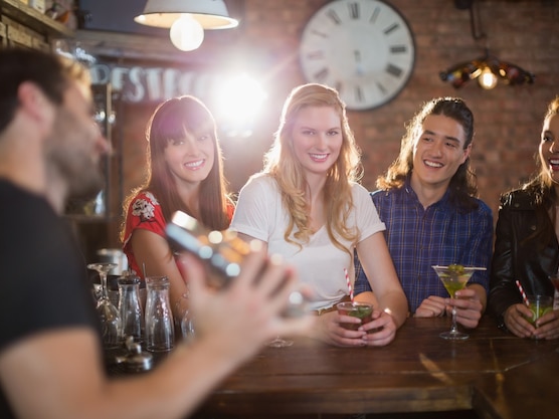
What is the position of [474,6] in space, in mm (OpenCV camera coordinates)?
(1636, -1708, 6056)

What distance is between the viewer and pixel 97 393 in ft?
3.53

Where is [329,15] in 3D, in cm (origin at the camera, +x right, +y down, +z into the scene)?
(41, -158, 585)

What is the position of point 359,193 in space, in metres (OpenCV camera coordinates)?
(0.31, -0.06, 2.81)

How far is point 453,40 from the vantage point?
19.8 ft

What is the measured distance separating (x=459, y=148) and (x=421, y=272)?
57cm

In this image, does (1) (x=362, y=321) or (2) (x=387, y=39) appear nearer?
(1) (x=362, y=321)

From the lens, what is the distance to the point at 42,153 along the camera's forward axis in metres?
1.21

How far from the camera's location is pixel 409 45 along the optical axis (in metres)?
5.94

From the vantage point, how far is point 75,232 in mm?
5220

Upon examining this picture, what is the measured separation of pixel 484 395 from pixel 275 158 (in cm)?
132

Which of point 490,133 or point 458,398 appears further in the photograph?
point 490,133

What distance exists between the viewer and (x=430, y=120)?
318 centimetres

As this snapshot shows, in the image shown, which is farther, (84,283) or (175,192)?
(175,192)

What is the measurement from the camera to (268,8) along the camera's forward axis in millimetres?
5882

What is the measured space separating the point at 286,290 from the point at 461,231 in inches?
83.2

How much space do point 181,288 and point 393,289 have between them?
807 mm

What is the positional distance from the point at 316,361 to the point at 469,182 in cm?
152

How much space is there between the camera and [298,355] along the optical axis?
214cm

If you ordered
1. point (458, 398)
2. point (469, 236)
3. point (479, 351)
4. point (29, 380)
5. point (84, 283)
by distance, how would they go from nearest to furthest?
point (29, 380), point (84, 283), point (458, 398), point (479, 351), point (469, 236)

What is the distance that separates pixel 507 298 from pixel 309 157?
0.91 meters

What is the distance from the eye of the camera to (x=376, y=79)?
5913 mm

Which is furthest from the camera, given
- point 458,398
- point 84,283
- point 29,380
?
point 458,398
